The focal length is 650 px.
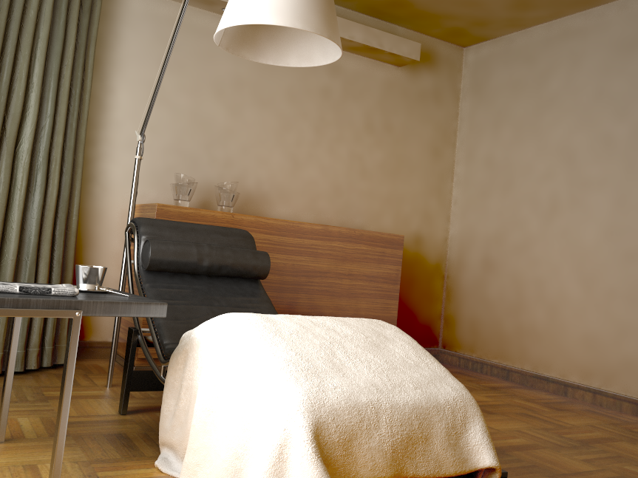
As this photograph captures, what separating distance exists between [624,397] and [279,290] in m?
2.05

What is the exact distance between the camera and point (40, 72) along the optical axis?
3084mm

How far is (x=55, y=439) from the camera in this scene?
5.80 ft

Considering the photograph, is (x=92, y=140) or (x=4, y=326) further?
(x=92, y=140)

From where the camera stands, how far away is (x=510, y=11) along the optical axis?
432cm

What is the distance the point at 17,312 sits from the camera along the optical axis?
5.50 ft

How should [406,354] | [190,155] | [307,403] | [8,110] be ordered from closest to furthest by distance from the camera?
1. [307,403]
2. [406,354]
3. [8,110]
4. [190,155]

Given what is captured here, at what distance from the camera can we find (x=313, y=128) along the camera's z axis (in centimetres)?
445

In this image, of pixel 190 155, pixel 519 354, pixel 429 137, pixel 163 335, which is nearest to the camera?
pixel 163 335

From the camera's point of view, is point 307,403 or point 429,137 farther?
point 429,137

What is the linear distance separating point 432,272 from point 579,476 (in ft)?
8.72

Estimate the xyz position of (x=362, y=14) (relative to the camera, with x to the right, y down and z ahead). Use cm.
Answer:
(32, -163, 463)

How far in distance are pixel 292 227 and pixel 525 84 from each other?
2039mm

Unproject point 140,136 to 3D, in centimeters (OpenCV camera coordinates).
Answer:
(-86, -50, 312)

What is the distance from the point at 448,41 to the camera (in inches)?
197

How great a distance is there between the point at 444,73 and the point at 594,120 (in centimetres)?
135

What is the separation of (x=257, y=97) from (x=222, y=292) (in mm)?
1812

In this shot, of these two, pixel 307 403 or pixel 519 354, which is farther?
pixel 519 354

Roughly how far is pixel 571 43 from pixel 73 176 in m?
3.24

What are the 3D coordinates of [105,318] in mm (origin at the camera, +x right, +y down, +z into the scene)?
(-1223, 451, 3775)

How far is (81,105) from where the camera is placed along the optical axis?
11.3ft

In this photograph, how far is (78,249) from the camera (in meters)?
3.69

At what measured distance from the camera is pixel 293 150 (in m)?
4.37
